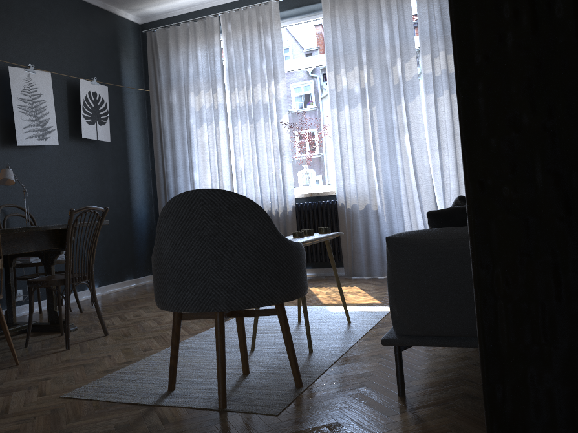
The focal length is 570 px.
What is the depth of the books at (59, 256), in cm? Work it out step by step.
Endpoints: (18, 257), (64, 255)
Real size ≈ 36.4 cm
Size in the image = √((64 − 18)² + (257 − 255)²) = 46 px
Depth = focal length × real size / size in the image = 570 × 36.4 / 46 = 451.0 cm
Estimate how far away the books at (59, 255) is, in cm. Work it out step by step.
Endpoints: (19, 257), (64, 252)
Real size ≈ 35.7 cm
Size in the image = √((64 − 19)² + (257 − 252)²) = 45 px
Depth = focal length × real size / size in the image = 570 × 35.7 / 45 = 452.2 cm
